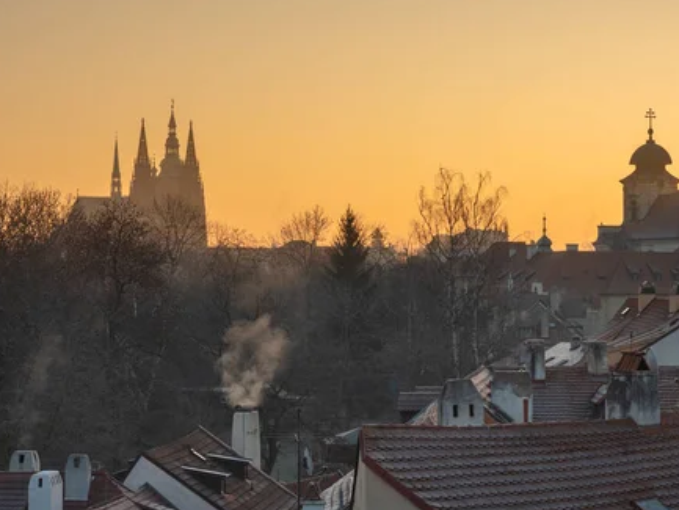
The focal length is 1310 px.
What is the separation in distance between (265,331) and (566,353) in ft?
60.7

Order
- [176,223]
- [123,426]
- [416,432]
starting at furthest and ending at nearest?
1. [176,223]
2. [123,426]
3. [416,432]

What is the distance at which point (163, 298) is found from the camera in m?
60.0

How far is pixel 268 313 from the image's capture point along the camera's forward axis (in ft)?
209

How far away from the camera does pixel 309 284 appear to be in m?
71.7

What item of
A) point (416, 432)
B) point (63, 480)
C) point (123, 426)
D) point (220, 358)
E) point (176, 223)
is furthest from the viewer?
point (176, 223)

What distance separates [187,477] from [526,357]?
976 centimetres

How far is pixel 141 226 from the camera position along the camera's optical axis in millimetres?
61650

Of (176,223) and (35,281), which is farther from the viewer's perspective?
(176,223)

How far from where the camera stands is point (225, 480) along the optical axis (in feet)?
97.4

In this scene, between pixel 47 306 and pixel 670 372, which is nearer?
pixel 670 372

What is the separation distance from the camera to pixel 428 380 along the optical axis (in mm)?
61822

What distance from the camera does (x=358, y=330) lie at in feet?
212

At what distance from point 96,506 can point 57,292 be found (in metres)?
29.0

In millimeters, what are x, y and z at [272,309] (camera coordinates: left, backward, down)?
(3313, -64388, 2702)

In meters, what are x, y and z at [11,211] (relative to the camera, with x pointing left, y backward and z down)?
(14.46, -58.25, -1.93)

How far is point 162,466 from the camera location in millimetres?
29441

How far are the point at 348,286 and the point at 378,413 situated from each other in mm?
9446

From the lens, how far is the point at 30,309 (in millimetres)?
50667

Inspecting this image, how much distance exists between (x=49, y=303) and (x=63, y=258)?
6.72m

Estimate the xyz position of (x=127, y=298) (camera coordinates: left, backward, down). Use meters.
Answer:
(9.52, -59.15, 1.98)

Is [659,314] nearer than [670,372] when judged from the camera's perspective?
No

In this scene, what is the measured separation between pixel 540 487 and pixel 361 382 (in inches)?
1825
